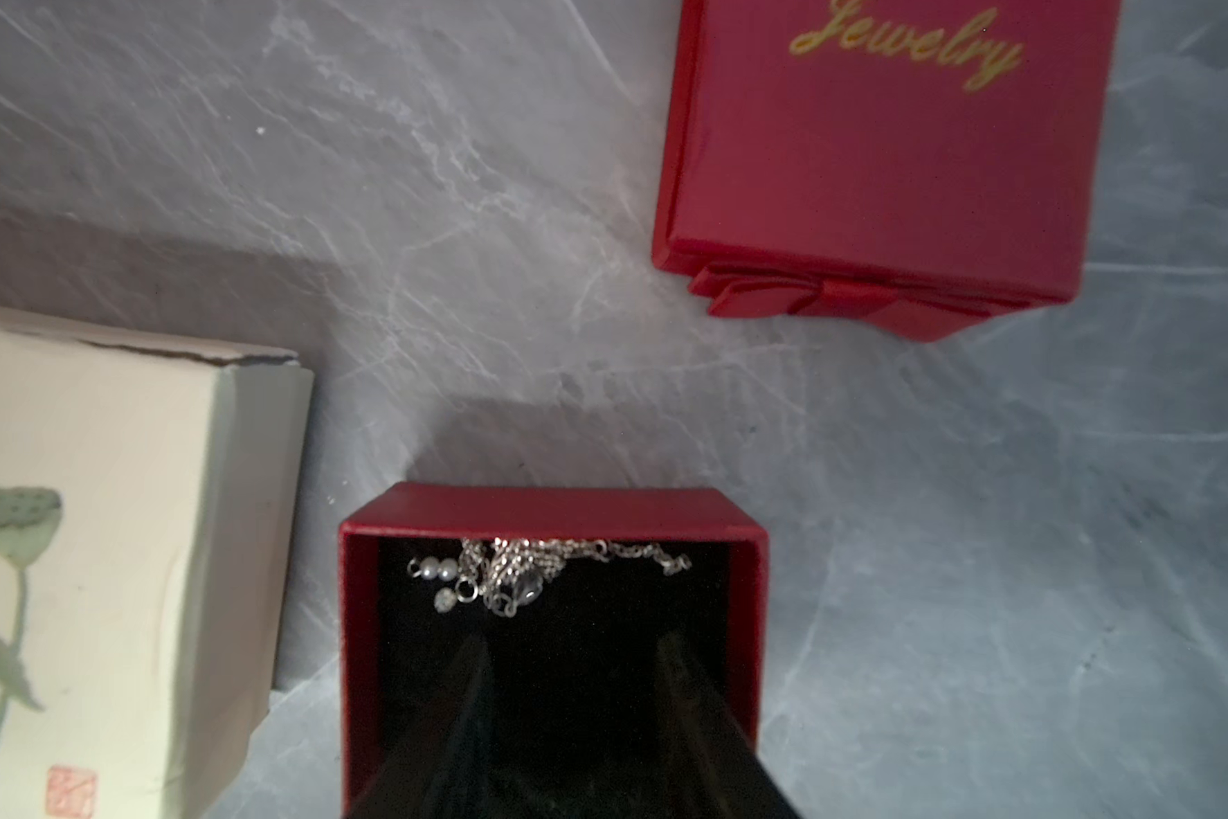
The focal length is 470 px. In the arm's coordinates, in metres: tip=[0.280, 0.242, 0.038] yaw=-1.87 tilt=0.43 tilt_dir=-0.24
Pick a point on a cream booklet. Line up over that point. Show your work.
Cream booklet: at (114, 448)
Spot straight below the gripper: (577, 633)
Gap right in the picture ≈ -0.082 m
Gap up in the picture ≈ 0.042 m
Picture right, in the arm's axes = (cos(yaw), sin(yaw)) = (cos(-1.87), sin(-1.87)) = (-0.295, -0.956)
Picture up, in the arm's axes = (-sin(yaw), cos(yaw)) = (0.956, -0.295)
Move = gap right · picture right + gap up · picture up = -0.082 · (-0.295, -0.956) + 0.042 · (0.956, -0.295) = (0.064, 0.066) m
Target = tip + move = (0.280, 0.242) + (0.064, 0.066) = (0.344, 0.308) m
Length of the move = √(0.064² + 0.066²) = 0.092 m
Lined up already (within 0.02 m)? 0.092 ≥ 0.02, so no
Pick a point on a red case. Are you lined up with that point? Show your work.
Red case: at (428, 511)
Spot straight below the gripper: (577, 633)
Gap right in the picture ≈ -0.031 m
Gap up in the picture ≈ 0.028 m
Picture right, in the arm's axes = (cos(yaw), sin(yaw)) = (cos(-1.87), sin(-1.87)) = (-0.295, -0.956)
Picture up, in the arm's axes = (-sin(yaw), cos(yaw)) = (0.956, -0.295)
Move = gap right · picture right + gap up · picture up = -0.031 · (-0.295, -0.956) + 0.028 · (0.956, -0.295) = (0.036, 0.021) m
Target = tip + move = (0.280, 0.242) + (0.036, 0.021) = (0.316, 0.263) m
Length of the move = √(0.036² + 0.021²) = 0.042 m
Lined up (within 0.02 m)? 0.042 ≥ 0.02, so no
